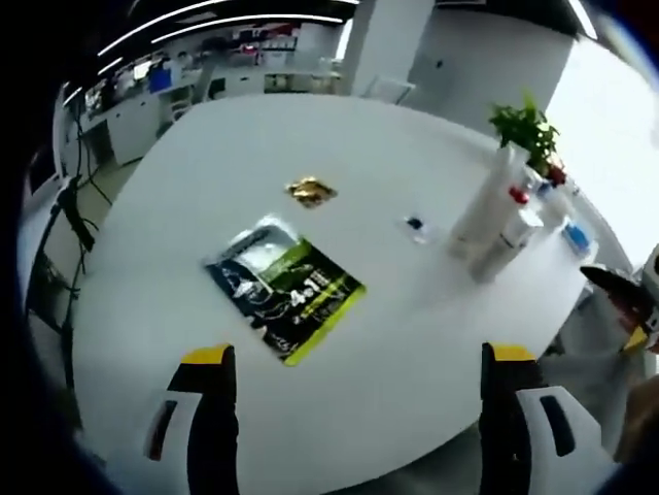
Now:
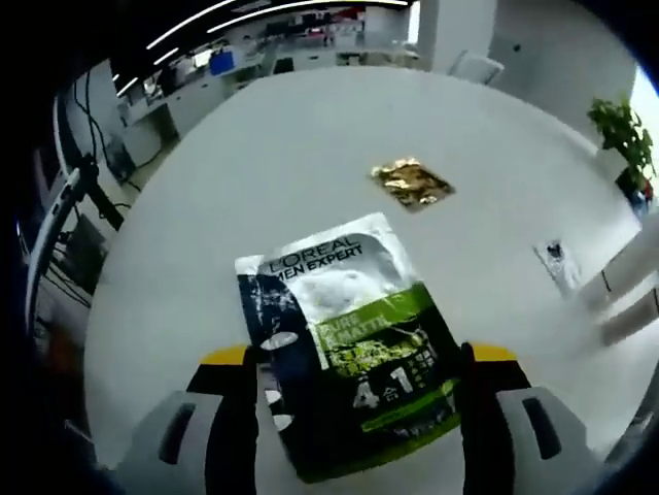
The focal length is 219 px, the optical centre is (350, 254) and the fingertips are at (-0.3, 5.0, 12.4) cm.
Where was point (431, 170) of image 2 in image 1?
[323, 183]
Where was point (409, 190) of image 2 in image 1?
[307, 196]
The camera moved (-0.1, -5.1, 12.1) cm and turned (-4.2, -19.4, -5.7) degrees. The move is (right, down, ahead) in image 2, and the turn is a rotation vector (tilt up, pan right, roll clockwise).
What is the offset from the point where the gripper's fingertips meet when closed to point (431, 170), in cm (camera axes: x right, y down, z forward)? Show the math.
Match in image 1: (323, 183)
Lens distortion: too large to triangulate
Estimated depth ~ 21.2 cm
Right of the camera ~ 8.7 cm
Down from the camera ~ -9.0 cm
Offset = (right, down, depth) - fingertips = (8.7, -9.0, 21.2) - (-0.3, 5.0, 12.4) = (9.0, -14.0, 8.8) cm
Would closing now pinch that exact spot? no
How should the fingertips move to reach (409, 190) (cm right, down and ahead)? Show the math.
Match in image 1: (307, 196)
Lens distortion: too large to triangulate
Estimated depth ~ 19.4 cm
Right of the camera ~ 5.5 cm
Down from the camera ~ -6.0 cm
Offset = (right, down, depth) - fingertips = (5.5, -6.0, 19.4) - (-0.3, 5.0, 12.4) = (5.8, -11.0, 7.0) cm
Would closing now pinch that exact spot? no
